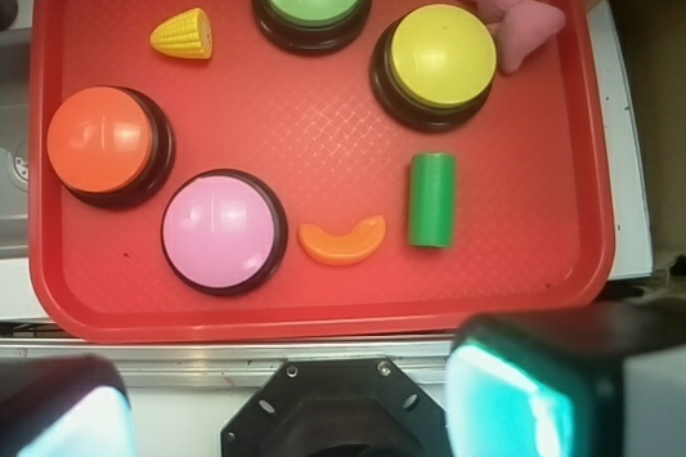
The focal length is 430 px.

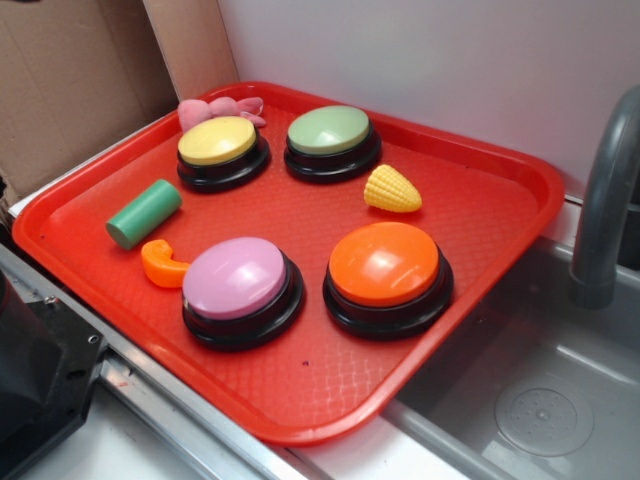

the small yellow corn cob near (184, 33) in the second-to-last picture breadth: 1.2 in
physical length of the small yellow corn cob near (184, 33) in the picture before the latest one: 1.7 in
